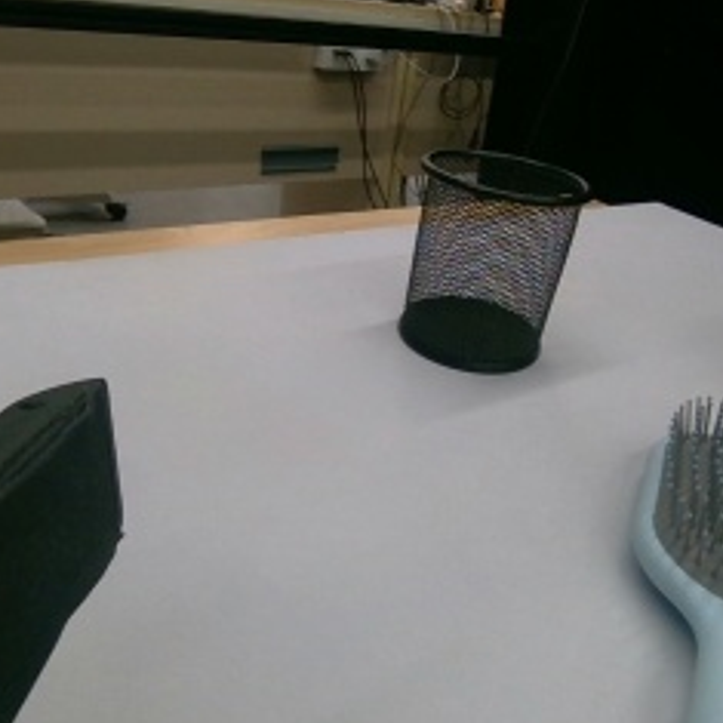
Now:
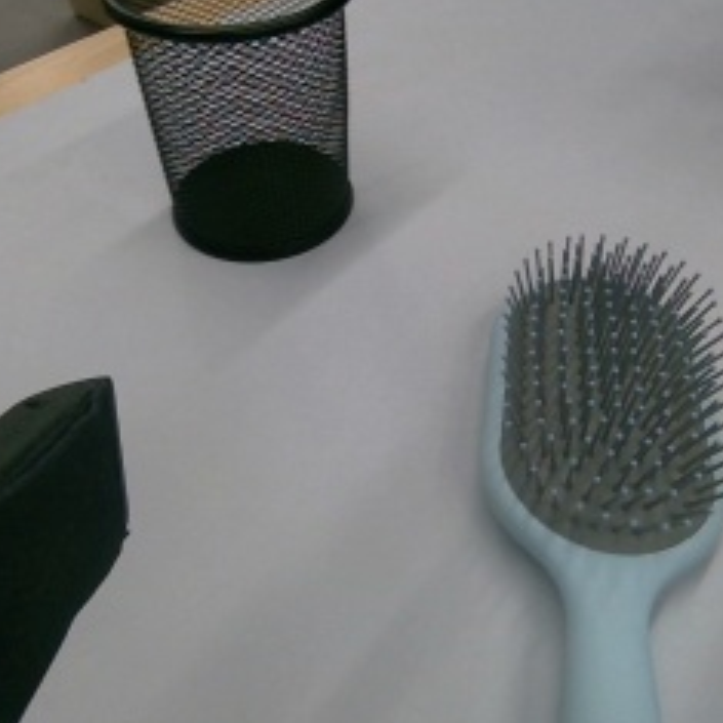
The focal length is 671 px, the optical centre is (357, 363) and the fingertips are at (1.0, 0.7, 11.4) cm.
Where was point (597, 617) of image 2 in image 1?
out of view
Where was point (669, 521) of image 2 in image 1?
out of view
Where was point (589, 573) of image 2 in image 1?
[722, 615]
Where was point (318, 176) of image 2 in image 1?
[519, 328]
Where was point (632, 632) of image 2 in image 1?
out of view
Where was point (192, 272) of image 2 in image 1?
[404, 364]
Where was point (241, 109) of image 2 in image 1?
[487, 255]
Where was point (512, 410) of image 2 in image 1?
[666, 495]
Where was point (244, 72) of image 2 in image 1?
[499, 230]
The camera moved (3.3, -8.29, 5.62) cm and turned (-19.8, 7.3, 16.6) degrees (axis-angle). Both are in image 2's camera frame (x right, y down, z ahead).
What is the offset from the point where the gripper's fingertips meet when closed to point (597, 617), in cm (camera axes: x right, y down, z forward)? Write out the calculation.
Same point in image 1: out of view, so can't triangulate
Estimated depth ≈ 17.1 cm
Right of the camera = (x − centre x) × depth / focal length = (597 − 357) × 17.1 / 671 = 6.1 cm
Down from the camera = (y − centre y) × depth / focal length = (617 − 363) × 17.1 / 671 = 6.5 cm
Offset = (right, down, depth) − fingertips = (6.1, 6.5, 17.1) − (1.0, 0.7, 11.4) = (5.1, 5.8, 5.7) cm
Between the fingers? no
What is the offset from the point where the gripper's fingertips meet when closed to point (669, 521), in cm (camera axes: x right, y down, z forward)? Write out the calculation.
Same point in image 1: out of view, so can't triangulate
Estimated depth ≈ 18.5 cm
Right of the camera = (x − centre x) × depth / focal length = (669 − 357) × 18.5 / 671 = 8.6 cm
Down from the camera = (y − centre y) × depth / focal length = (521 − 363) × 18.5 / 671 = 4.4 cm
Offset = (right, down, depth) − fingertips = (8.6, 4.4, 18.5) − (1.0, 0.7, 11.4) = (7.6, 3.7, 7.1) cm
Between the fingers? no
